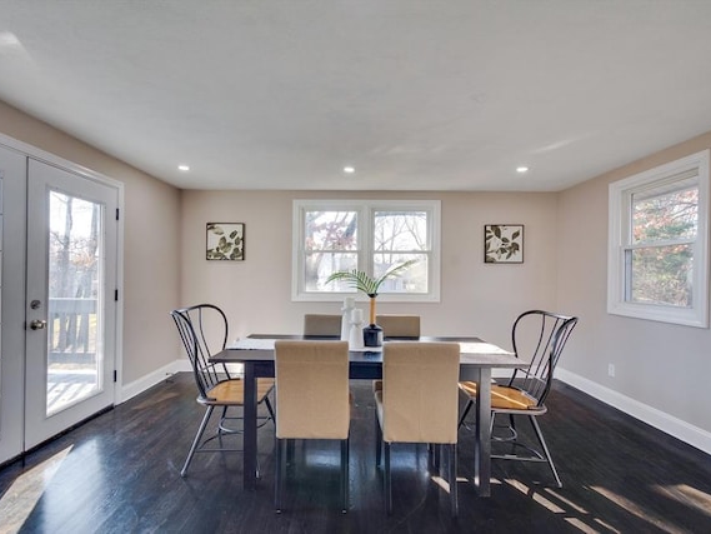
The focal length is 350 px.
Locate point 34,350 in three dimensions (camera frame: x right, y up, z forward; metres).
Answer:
(-2.29, -0.60, 2.45)

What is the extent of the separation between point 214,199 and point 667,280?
4855mm

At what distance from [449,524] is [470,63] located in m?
2.39

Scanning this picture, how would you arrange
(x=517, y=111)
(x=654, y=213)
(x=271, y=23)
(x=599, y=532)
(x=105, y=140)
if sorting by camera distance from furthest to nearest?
1. (x=654, y=213)
2. (x=105, y=140)
3. (x=517, y=111)
4. (x=599, y=532)
5. (x=271, y=23)

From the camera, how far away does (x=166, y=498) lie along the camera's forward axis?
6.63ft

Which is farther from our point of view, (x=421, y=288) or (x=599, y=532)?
(x=421, y=288)

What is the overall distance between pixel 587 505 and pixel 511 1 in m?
2.59

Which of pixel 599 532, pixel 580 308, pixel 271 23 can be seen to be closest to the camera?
pixel 271 23

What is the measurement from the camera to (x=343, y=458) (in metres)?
1.99

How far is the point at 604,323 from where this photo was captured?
3.80 meters

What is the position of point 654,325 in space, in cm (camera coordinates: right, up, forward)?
(265, -52, 322)

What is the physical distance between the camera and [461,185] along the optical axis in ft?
14.0

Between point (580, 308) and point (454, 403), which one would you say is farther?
point (580, 308)

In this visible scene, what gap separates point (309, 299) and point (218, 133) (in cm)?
235

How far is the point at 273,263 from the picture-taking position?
4.50 meters

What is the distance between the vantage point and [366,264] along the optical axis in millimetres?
4545

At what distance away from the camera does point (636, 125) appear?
2.59m

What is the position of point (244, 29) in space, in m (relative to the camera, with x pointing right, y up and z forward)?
(-0.49, 1.05, 1.54)

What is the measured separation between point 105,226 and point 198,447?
7.02 ft

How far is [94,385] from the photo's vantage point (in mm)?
3082

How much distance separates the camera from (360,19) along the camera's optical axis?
148 cm

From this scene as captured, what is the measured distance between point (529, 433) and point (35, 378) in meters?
3.79

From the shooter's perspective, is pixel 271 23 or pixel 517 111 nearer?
pixel 271 23
